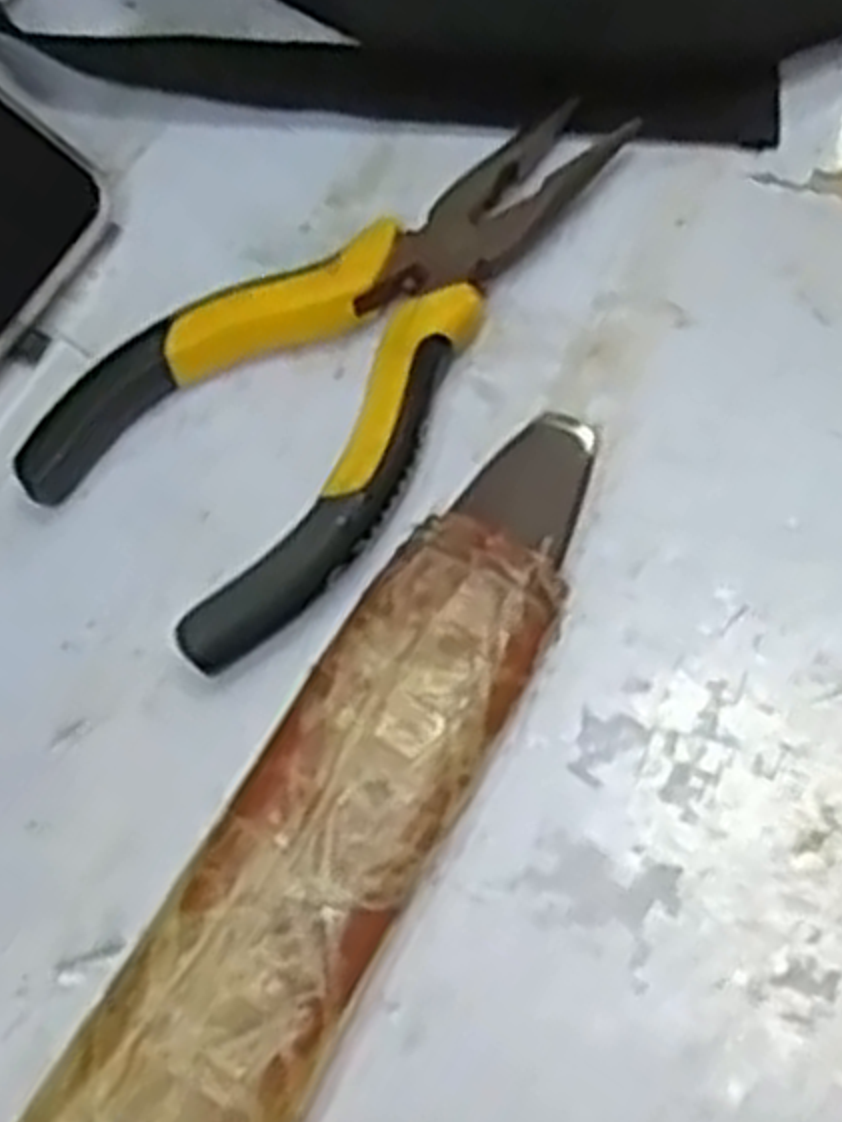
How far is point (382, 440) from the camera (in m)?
0.326
